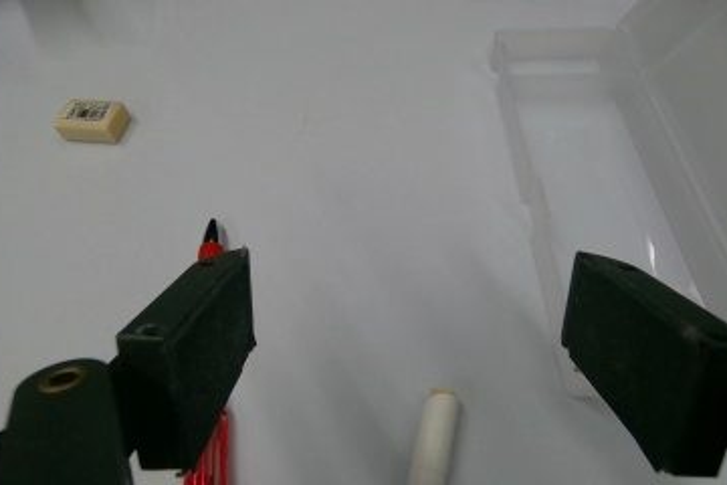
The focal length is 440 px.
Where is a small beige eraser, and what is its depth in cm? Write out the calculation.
Pixel: (93, 122)
Opposite edges: (91, 142), (94, 102)
Size in the image = √((94 − 91)² + (142 − 102)²) = 40 px
Physical size ≈ 2.4 cm
Depth = focal length × physical size / size in the image = 440 × 2.4 / 40 = 26.4 cm
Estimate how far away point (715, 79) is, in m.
0.22
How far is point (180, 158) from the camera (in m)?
0.24
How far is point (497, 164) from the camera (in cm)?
23.3
